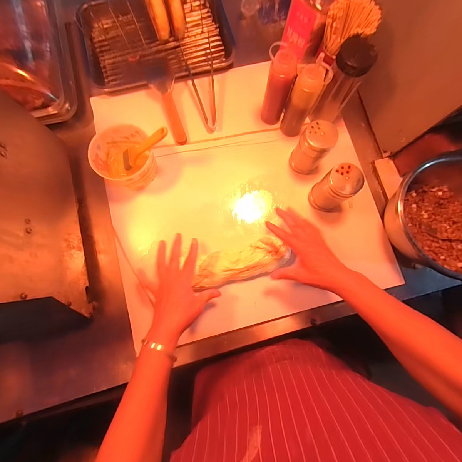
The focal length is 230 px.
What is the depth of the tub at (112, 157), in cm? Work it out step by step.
Endpoints: (87, 158), (155, 158)
Actual span ≈ 14.1 cm
Apparent span = 155 - 87 = 68 px
Distance = focal length · actual span / apparent span = 230 · 14.1 / 68 = 47.7 cm
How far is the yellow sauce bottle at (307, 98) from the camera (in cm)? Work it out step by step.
Endpoints: (324, 54), (280, 129)
Actual span ≈ 17.0 cm
Apparent span = √((324 - 280)² + (129 - 54)²) = 87 px
Distance = focal length · actual span / apparent span = 230 · 17.0 / 87 = 44.9 cm
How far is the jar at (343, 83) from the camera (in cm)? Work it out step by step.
Endpoints: (366, 37), (325, 120)
Actual span ≈ 18.1 cm
Apparent span = √((366 - 325)² + (120 - 37)²) = 93 px
Distance = focal length · actual span / apparent span = 230 · 18.1 / 93 = 44.8 cm
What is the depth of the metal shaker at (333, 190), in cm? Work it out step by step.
Endpoints: (311, 206), (360, 169)
Actual span ≈ 12.3 cm
Apparent span = √((360 - 311)² + (206 - 169)²) = 61 px
Distance = focal length · actual span / apparent span = 230 · 12.3 / 61 = 46.4 cm
